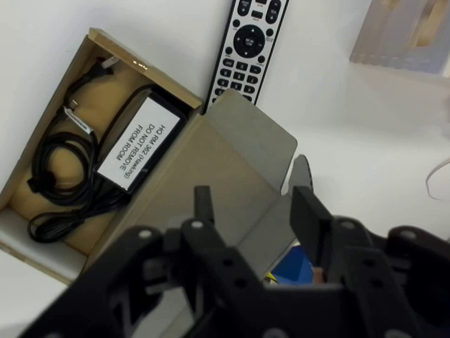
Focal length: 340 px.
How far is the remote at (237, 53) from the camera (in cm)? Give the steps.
Actual size ≈ 4.8 cm
Edges: (220, 49), (268, 62)
Size in pixels = √((268 − 220)² + (62 − 49)²) = 50 px
Distance = focal length × actual size / size in pixels = 340 × 4.8 / 50 = 32.6 cm
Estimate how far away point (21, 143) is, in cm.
37.9
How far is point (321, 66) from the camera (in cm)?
35.3
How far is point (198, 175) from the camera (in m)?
0.31
